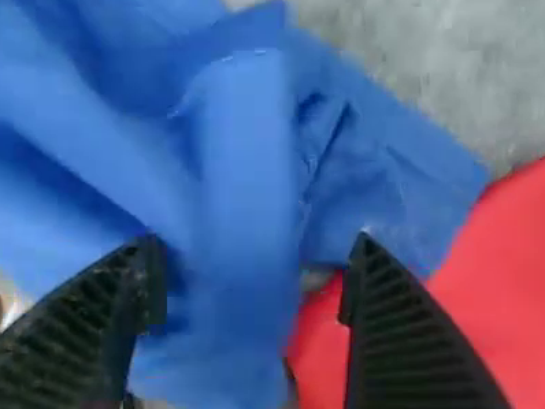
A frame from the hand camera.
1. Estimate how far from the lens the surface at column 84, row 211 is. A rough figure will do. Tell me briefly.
7 in or so.
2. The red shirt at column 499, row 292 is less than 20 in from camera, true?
yes
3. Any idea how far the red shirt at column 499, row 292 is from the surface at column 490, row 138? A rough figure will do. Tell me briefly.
About 2 in apart.
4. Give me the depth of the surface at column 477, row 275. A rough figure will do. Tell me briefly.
Depth: 10 in.
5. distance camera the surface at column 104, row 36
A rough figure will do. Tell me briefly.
Roughly 8 in from the viewpoint.
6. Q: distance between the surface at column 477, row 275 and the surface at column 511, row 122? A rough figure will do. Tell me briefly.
2 in
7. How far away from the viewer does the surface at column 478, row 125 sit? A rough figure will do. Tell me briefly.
Somewhere near 10 in.
